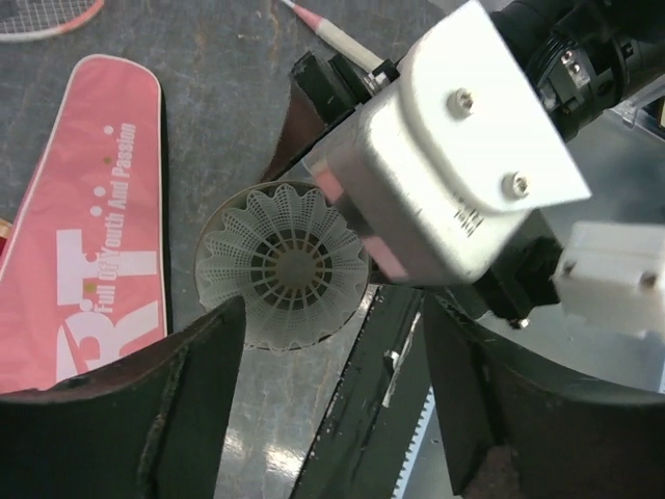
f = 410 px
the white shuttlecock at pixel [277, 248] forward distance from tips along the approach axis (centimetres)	3.2
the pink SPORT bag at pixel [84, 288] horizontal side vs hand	left
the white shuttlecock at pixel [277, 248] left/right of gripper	left
